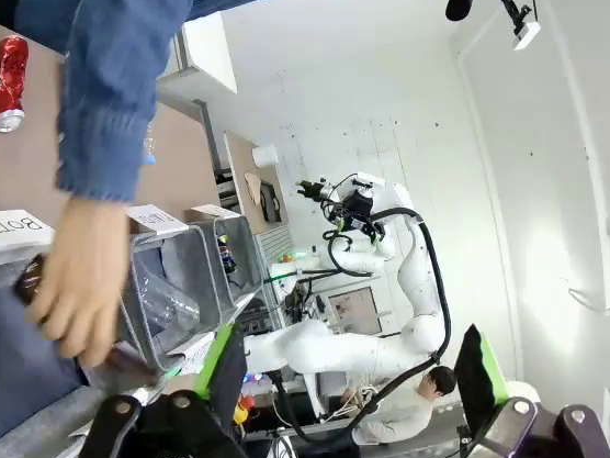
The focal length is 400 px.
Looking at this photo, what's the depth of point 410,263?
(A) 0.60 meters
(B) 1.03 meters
B
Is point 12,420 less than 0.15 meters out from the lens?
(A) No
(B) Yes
A
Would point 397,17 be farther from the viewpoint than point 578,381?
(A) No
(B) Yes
B
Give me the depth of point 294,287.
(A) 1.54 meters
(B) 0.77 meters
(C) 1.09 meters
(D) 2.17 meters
D
